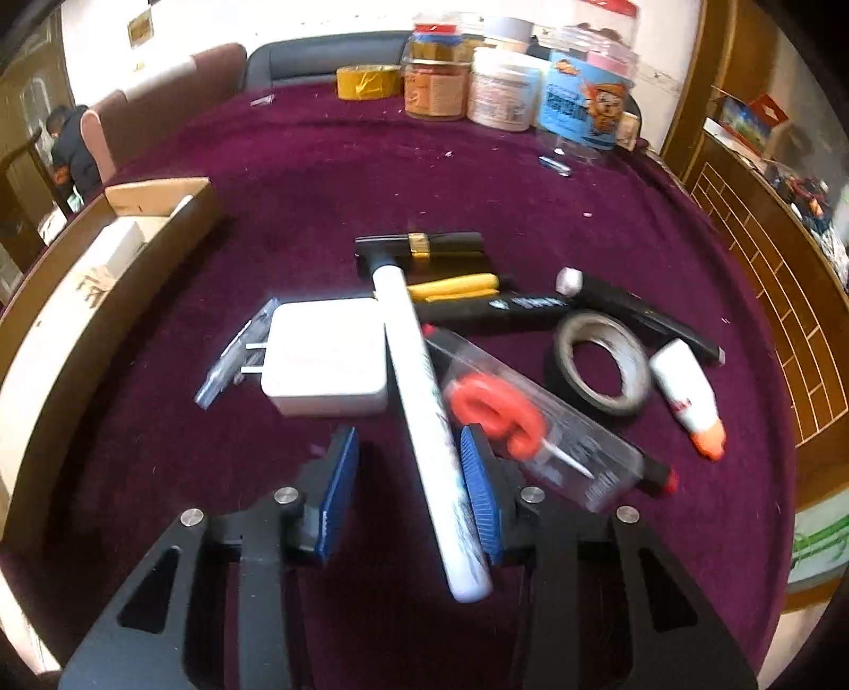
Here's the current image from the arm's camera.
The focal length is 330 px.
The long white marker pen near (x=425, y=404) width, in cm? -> roughly 1.5 cm
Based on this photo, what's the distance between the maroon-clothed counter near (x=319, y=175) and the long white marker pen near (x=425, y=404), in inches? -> roughly 9.0 in
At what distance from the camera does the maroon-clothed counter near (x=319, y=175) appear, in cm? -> roughly 24.7 cm
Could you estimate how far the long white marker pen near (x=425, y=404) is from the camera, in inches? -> roughly 4.6 in
